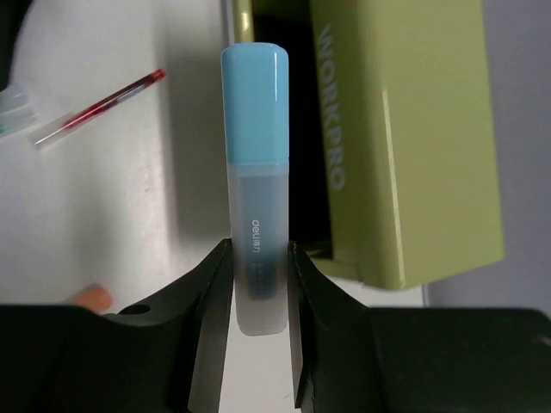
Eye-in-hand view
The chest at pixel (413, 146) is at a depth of 243 millimeters.
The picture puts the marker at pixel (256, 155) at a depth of 123 millimeters.
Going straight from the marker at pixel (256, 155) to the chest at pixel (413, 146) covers 163 millimeters.
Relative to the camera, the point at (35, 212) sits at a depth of 302 millimeters.
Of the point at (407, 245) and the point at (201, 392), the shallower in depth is the point at (201, 392).
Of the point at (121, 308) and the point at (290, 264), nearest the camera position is the point at (290, 264).
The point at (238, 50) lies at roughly 113 millimeters from the camera.
